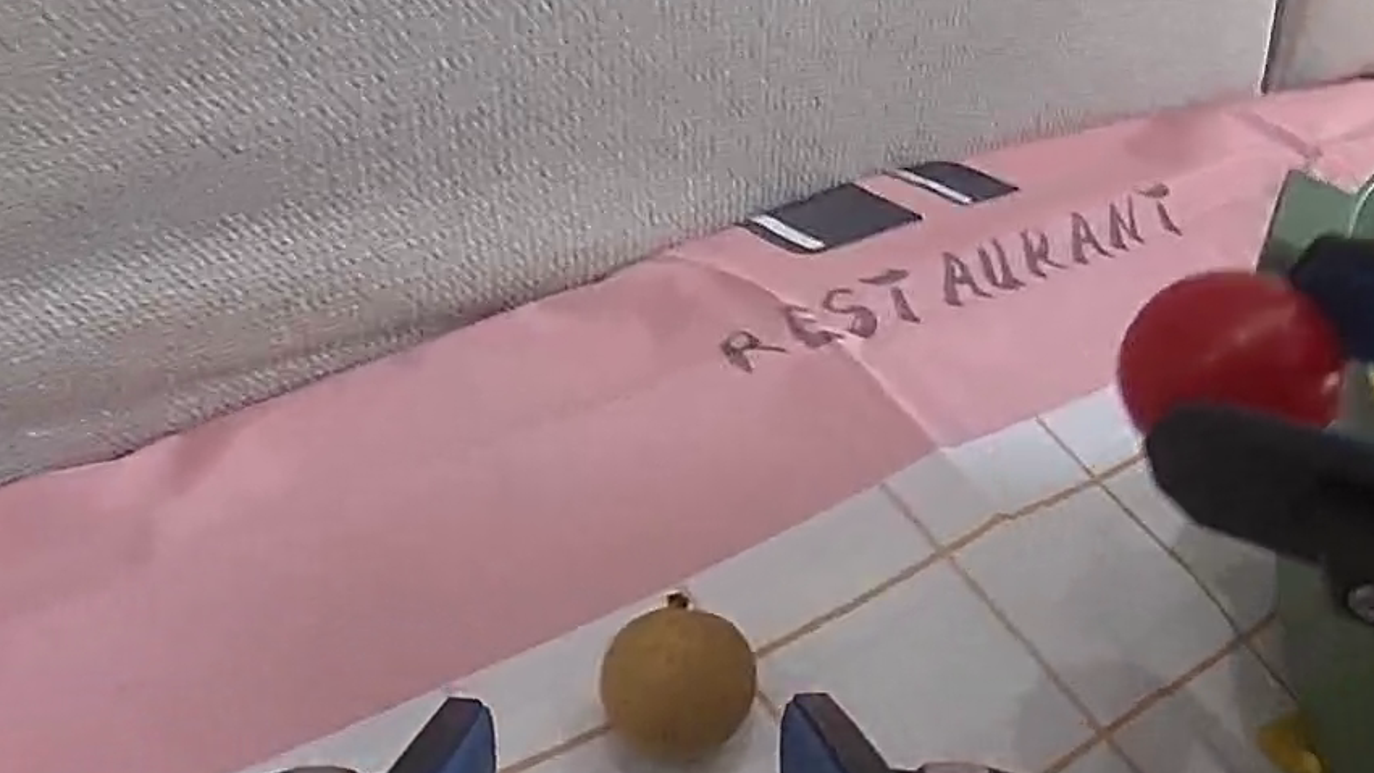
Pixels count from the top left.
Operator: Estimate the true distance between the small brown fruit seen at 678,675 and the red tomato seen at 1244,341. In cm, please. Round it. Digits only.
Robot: 10
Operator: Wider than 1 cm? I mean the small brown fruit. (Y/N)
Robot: Y
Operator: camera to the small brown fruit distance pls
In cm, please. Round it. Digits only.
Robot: 19
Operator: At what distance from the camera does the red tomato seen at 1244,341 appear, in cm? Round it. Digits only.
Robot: 14
